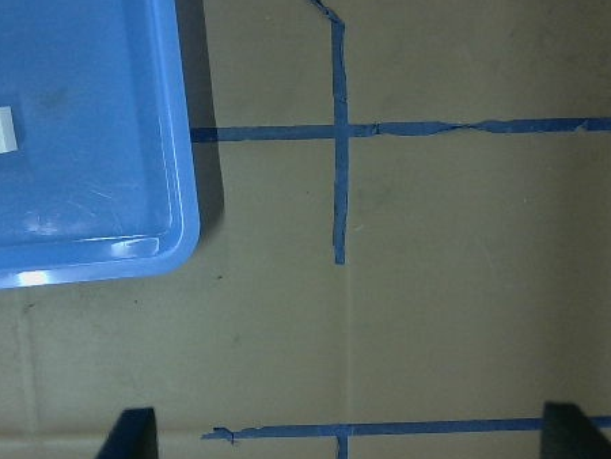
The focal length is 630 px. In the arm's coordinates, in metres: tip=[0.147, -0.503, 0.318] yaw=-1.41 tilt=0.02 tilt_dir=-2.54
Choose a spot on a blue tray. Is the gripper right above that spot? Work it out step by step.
Blue tray: pixel (26, 0)
Going straight down, the gripper lands at: (312, 221)
Offset right in the image ~ -0.203 m
Offset up in the image ~ 0.166 m
Image right, in the arm's axes = (cos(yaw), sin(yaw)) = (cos(-1.41), sin(-1.41)) = (0.160, -0.987)
Image up, in the arm's axes = (-sin(yaw), cos(yaw)) = (0.987, 0.160)
Move = offset right * image right + offset up * image up = -0.203 * (0.160, -0.987) + 0.166 * (0.987, 0.160) = (0.131, 0.227) m
Target = tip + move = (0.147, -0.503) + (0.131, 0.227) = (0.278, -0.276) m
Distance to move = sqrt(0.131**2 + 0.227**2) = 0.262 m
Lined up (within 0.02 m)? 0.262 >= 0.02, so no
